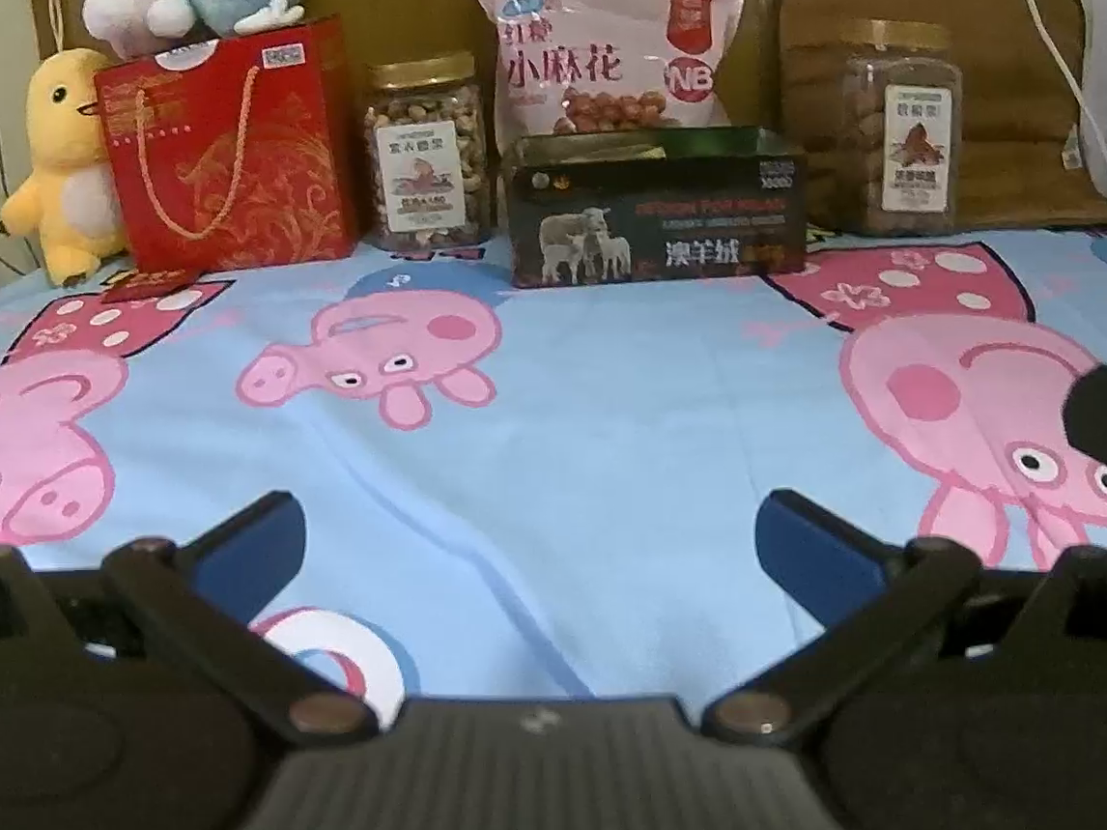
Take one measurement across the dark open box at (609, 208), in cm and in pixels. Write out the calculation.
Real size ≈ 19.7 cm
Opposite edges: (506, 214), (802, 197)
Size in the image = sqrt((802 - 506)^2 + (214 - 197)^2) = 296 px
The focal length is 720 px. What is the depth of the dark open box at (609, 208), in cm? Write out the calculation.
Depth = focal length * real size / size in the image = 720 * 19.7 / 296 = 47.9 cm
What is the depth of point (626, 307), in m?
0.447
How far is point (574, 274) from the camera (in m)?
0.481
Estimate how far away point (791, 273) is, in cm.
47.5
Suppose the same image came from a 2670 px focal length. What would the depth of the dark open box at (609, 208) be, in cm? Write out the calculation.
Depth = focal length * real size / size in the image = 2670 * 19.7 / 296 = 177.7 cm
